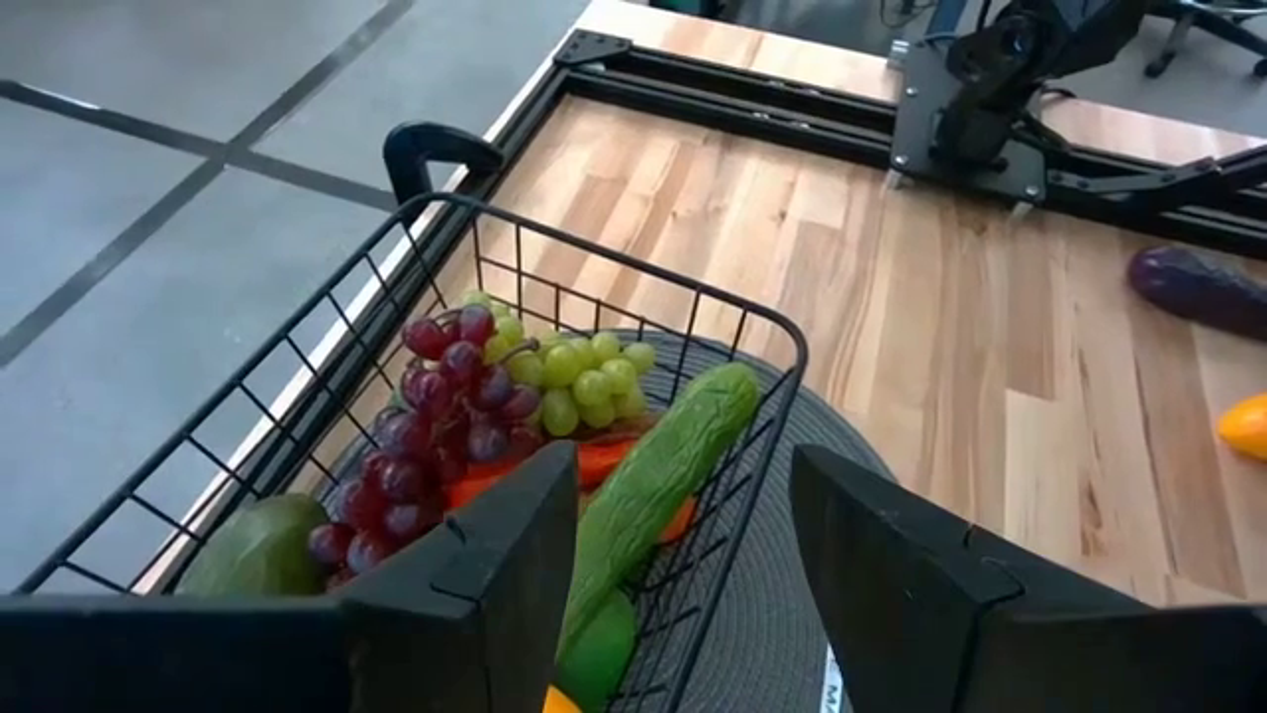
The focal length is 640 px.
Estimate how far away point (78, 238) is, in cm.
161.2
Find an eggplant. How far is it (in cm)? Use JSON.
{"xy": [1198, 288], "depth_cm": 44.5}
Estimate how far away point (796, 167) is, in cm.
55.5
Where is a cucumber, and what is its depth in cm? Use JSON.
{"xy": [664, 476], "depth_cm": 28.3}
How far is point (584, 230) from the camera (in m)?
0.50
